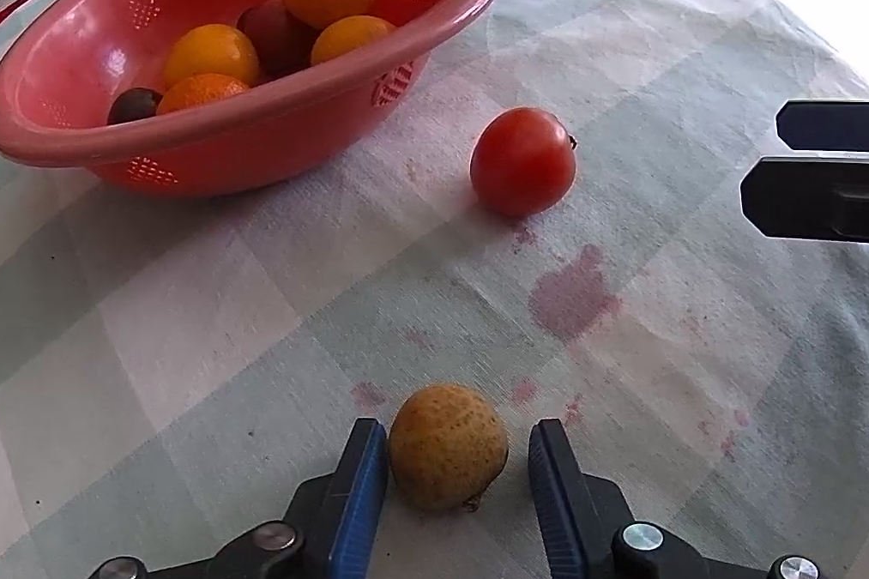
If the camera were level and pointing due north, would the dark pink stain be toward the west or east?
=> East
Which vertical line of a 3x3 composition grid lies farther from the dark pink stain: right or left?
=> Left
